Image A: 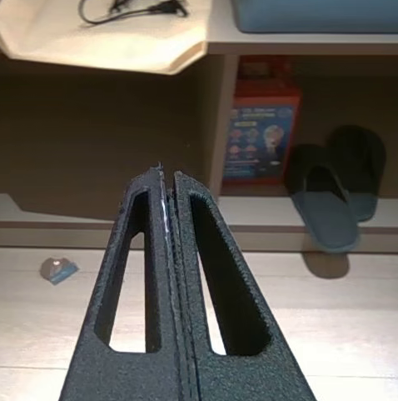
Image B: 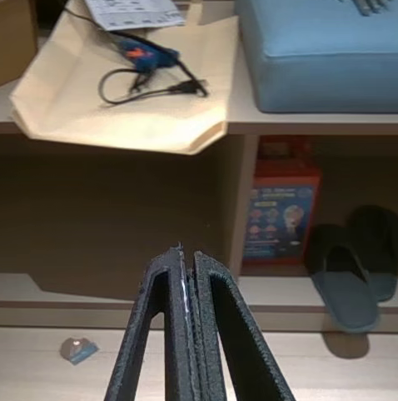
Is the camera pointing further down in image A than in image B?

yes

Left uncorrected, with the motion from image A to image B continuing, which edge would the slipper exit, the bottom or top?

bottom

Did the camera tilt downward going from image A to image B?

no

